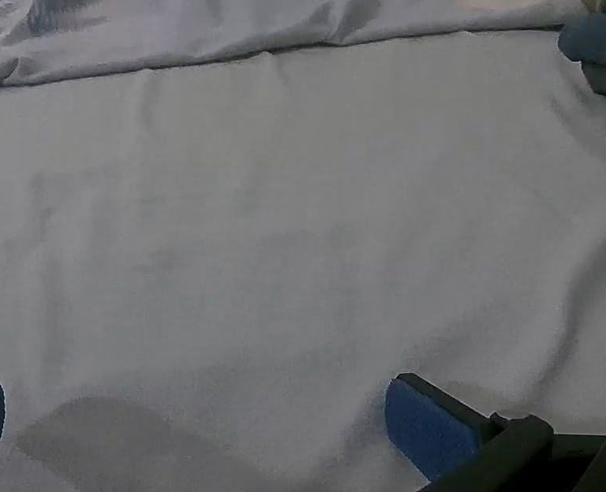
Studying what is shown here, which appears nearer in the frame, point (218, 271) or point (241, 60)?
point (218, 271)

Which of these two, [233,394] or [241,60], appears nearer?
[233,394]

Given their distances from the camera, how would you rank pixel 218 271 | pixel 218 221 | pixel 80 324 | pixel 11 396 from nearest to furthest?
pixel 11 396 → pixel 80 324 → pixel 218 271 → pixel 218 221

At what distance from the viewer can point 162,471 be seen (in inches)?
5.56

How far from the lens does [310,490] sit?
0.138 meters

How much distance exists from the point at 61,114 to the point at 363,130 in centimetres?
18.6

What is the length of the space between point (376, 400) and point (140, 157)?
18.3cm

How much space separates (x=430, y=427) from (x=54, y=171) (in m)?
0.232

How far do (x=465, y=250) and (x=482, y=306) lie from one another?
32 mm

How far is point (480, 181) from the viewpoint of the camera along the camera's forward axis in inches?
10.33

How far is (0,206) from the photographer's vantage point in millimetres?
248

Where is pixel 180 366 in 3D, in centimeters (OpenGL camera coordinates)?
(-3.6, -3.6, -17.2)

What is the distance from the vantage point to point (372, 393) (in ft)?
0.537

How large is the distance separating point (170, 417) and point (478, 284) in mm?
114

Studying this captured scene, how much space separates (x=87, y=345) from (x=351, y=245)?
10.3 centimetres

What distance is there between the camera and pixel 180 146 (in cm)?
29.6

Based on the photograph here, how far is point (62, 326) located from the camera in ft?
0.605

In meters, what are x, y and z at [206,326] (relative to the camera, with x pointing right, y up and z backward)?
(-0.031, -0.026, -0.187)

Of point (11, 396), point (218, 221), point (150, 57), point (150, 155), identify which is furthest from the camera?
point (150, 57)

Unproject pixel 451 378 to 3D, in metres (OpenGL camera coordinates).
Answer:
(0.045, -0.038, -0.168)

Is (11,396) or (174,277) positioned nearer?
(11,396)

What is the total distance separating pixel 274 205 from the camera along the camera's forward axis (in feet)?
0.809

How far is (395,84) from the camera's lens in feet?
1.206
